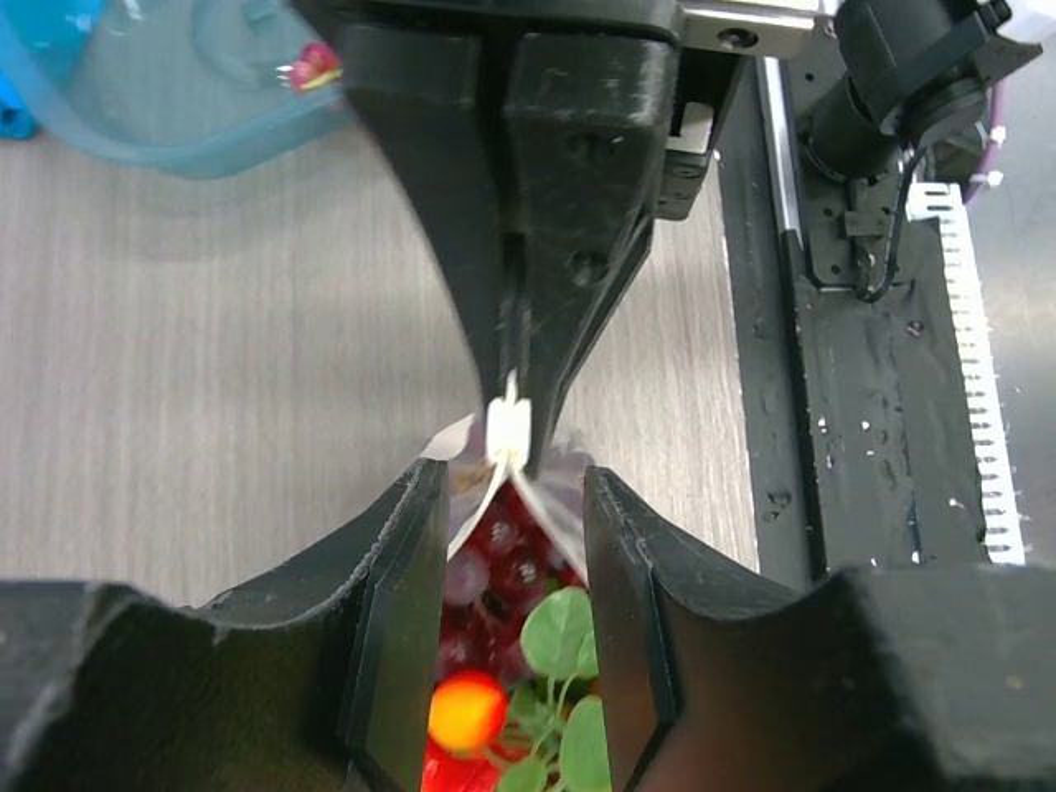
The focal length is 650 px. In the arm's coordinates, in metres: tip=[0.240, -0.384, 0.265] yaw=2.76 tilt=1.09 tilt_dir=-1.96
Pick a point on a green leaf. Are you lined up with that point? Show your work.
Green leaf: at (558, 626)
Going straight down, the gripper lands at: (514, 482)
Gap right in the image ≈ 0.015 m
Gap up in the image ≈ -0.043 m
Image right, in the arm's axes = (cos(yaw), sin(yaw)) = (cos(2.76), sin(2.76)) = (-0.928, 0.372)
Image up, in the arm's axes = (-sin(yaw), cos(yaw)) = (-0.372, -0.928)
Move = gap right · image right + gap up · image up = 0.015 · (-0.928, 0.372) + (-0.043) · (-0.372, -0.928) = (0.002, 0.045) m
Goal = tip + move = (0.240, -0.384) + (0.002, 0.045) = (0.242, -0.339) m
Distance to move = √(0.002² + 0.045²) = 0.045 m
Lined up (within 0.02 m)? 0.045 ≥ 0.02, so no
